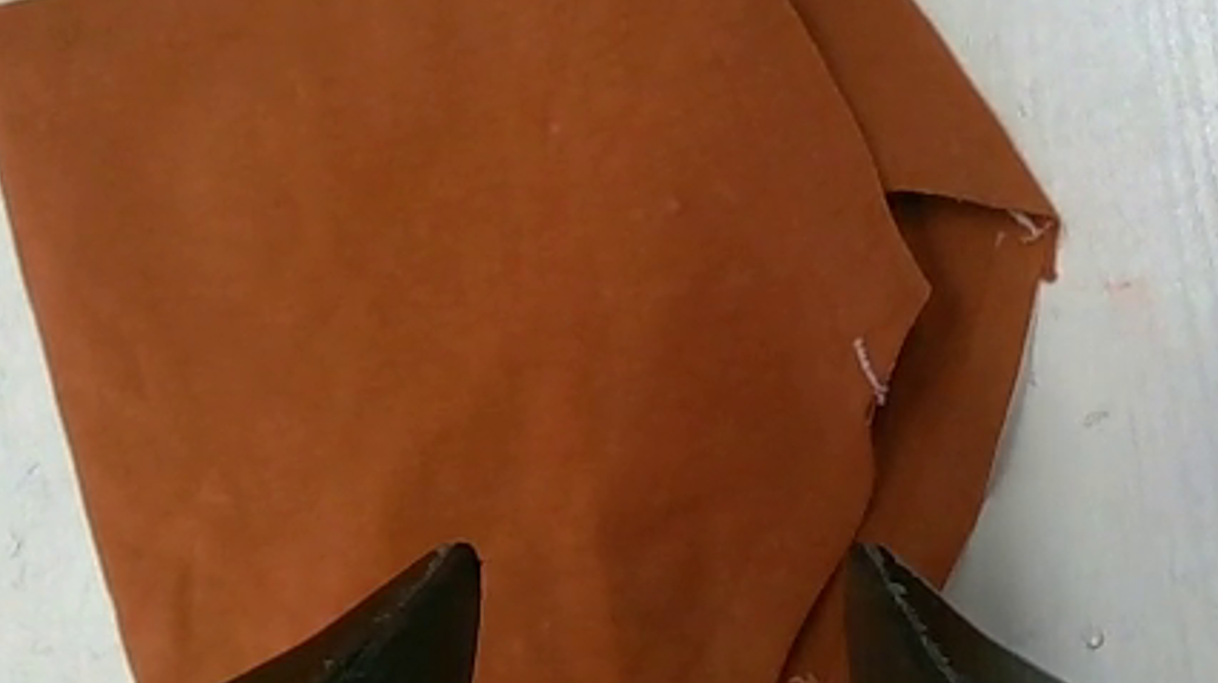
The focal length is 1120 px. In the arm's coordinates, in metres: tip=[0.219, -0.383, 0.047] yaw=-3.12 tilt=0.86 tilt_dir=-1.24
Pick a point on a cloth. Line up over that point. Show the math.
Cloth: at (496, 172)
Going straight down, the gripper lands at: (726, 533)
Gap right in the image ≈ -0.039 m
Gap up in the image ≈ 0.057 m
Image right, in the arm's axes = (cos(yaw), sin(yaw)) = (cos(-3.12), sin(-3.12)) = (-1.000, -0.022)
Image up, in the arm's axes = (-sin(yaw), cos(yaw)) = (0.022, -1.000)
Move = gap right · image right + gap up · image up = -0.039 · (-1.000, -0.022) + 0.057 · (0.022, -1.000) = (0.040, -0.056) m
New position = tip + move = (0.219, -0.383) + (0.040, -0.056) = (0.259, -0.439) m
Length of the move = √(0.040² + (-0.056)²) = 0.069 m
Lined up already (within 0.02 m)? 0.069 ≥ 0.02, so no
